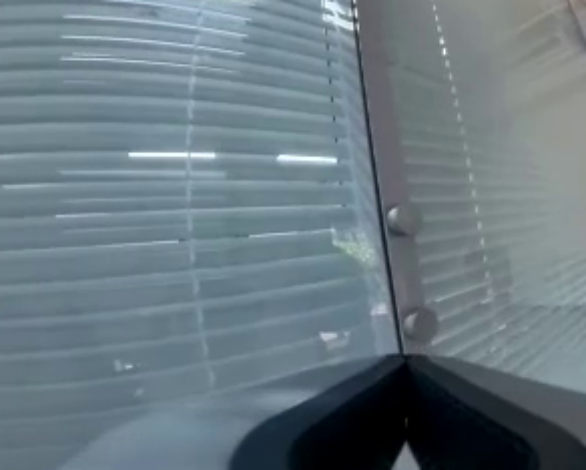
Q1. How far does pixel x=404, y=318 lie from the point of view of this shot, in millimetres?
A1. 224 mm.

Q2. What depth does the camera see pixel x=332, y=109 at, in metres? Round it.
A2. 0.23 m.

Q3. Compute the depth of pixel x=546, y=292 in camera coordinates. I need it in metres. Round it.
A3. 0.30 m.

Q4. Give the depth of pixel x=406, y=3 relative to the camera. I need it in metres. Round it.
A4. 0.29 m.

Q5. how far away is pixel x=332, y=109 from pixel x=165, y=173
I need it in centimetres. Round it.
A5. 13 cm.

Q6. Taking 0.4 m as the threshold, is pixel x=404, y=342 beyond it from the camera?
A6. Nope.

